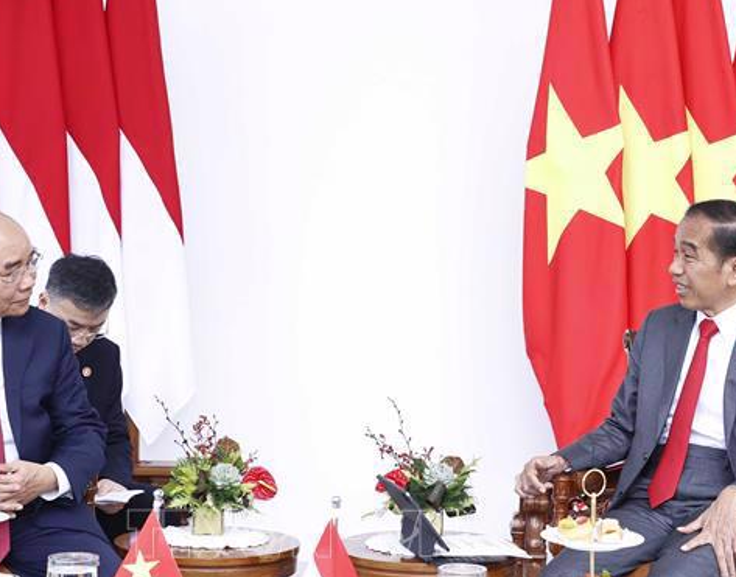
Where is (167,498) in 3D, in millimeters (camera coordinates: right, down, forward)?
(-578, 604, 3739)

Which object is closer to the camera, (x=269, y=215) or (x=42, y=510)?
(x=42, y=510)

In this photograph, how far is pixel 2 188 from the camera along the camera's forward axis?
4.56 meters

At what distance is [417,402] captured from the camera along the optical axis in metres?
5.06

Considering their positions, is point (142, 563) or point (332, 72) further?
point (332, 72)

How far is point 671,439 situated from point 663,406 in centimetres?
9

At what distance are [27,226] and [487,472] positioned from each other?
1961 mm

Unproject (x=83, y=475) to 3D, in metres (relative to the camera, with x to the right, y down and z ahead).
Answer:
(-0.70, 0.46, 3.20)

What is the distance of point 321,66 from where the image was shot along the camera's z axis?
508 centimetres

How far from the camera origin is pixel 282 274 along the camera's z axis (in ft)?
16.7

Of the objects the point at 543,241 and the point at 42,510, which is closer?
the point at 42,510

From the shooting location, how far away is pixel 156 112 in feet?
15.4

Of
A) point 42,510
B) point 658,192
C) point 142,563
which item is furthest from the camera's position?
point 658,192

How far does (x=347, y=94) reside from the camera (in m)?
5.08

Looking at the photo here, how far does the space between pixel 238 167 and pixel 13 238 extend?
6.78 feet

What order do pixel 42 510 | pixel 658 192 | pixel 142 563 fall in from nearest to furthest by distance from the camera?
1. pixel 142 563
2. pixel 42 510
3. pixel 658 192

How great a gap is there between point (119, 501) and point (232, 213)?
171 cm

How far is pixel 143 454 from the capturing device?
5048 millimetres

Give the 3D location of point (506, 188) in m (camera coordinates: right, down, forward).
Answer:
(0.53, -0.38, 5.04)

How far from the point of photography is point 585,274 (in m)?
4.55

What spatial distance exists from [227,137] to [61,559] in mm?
3097

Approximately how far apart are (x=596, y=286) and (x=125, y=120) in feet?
5.85

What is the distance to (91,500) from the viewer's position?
11.2ft
